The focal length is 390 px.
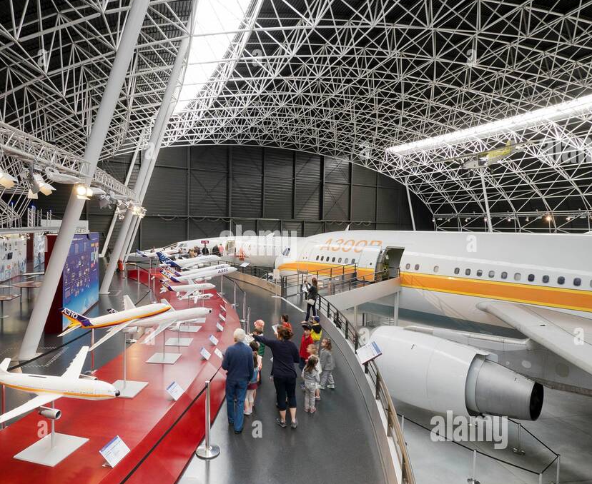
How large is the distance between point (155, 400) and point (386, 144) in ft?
134

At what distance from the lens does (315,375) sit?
7.14 m

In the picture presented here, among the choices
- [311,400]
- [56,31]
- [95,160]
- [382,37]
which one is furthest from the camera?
[382,37]

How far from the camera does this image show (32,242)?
29.4m

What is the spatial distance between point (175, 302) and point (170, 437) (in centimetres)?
1082

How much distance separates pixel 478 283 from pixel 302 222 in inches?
1392

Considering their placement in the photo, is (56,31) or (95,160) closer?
(95,160)

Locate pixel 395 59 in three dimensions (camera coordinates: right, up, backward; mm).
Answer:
(6262, 11744, -27484)

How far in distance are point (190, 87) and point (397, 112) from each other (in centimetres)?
1744

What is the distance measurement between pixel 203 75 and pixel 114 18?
1017 cm

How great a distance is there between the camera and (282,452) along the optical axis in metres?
5.65

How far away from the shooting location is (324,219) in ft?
163

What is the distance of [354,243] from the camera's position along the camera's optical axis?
1854 cm

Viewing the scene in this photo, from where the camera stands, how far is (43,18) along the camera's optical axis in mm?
15347

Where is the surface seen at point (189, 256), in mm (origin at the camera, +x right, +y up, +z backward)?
(-8095, -1218, -28543)

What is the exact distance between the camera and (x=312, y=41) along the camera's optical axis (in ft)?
84.9

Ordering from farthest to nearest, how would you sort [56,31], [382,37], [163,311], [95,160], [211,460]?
[382,37]
[56,31]
[95,160]
[163,311]
[211,460]

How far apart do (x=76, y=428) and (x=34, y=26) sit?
1766 cm

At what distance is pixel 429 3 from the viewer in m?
21.3

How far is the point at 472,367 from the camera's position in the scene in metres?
9.37

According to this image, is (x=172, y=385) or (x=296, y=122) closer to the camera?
(x=172, y=385)

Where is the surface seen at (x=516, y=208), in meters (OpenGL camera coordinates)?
(24.90, 3.42, -47.84)

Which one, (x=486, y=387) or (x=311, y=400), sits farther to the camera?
(x=486, y=387)
